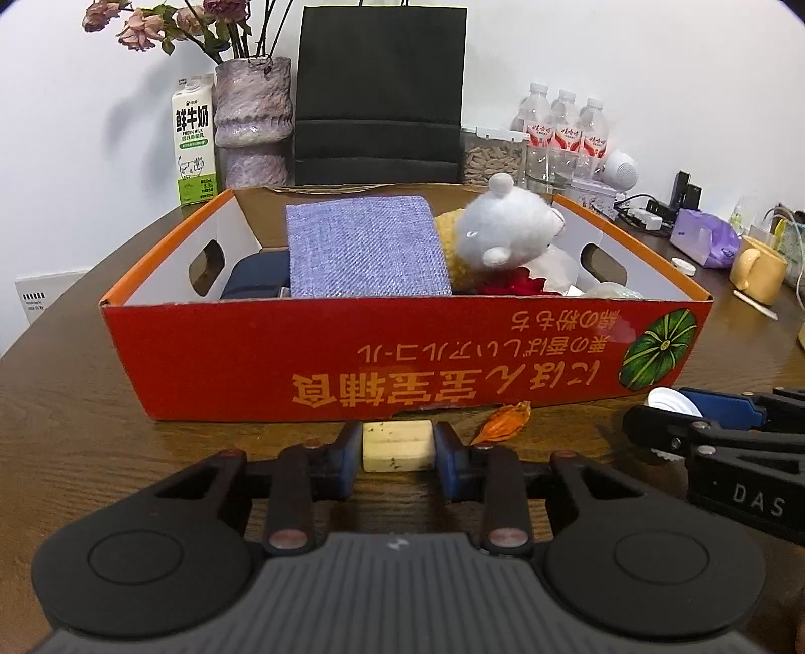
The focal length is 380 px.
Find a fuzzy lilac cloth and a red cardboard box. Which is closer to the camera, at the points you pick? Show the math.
Fuzzy lilac cloth: at (356, 246), depth: about 22.2 cm
Red cardboard box: at (199, 357), depth: about 14.5 cm
Depths: 14.5 < 22.2
Closer: red cardboard box
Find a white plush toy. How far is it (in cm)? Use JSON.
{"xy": [504, 230], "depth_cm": 19.9}
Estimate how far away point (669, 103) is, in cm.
54.9
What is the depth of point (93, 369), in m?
0.20
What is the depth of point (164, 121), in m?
0.55
